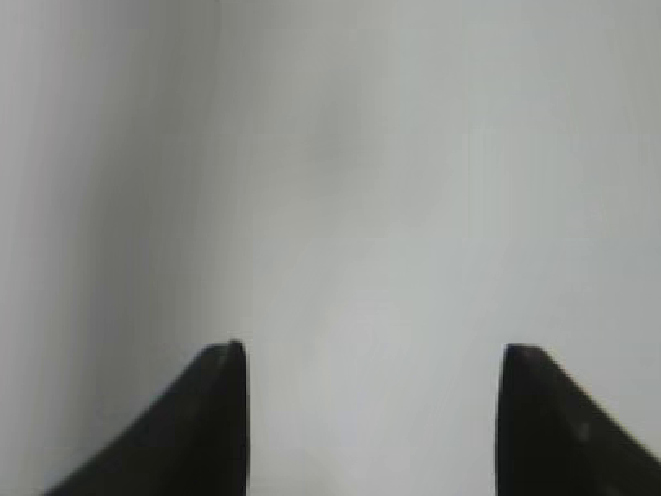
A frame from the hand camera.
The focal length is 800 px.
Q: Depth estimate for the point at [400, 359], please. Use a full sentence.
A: The z-distance from the camera to the point at [400, 359] is 33.0 cm.
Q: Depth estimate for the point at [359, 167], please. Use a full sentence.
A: The z-distance from the camera to the point at [359, 167] is 31.7 cm.
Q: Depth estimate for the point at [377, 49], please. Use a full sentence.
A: The z-distance from the camera to the point at [377, 49] is 30.7 cm.
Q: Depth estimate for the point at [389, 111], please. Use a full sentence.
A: The z-distance from the camera to the point at [389, 111] is 31.2 cm.
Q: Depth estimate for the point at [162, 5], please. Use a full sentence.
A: The z-distance from the camera to the point at [162, 5] is 30.8 cm.
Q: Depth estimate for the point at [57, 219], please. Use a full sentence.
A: The z-distance from the camera to the point at [57, 219] is 32.7 cm.
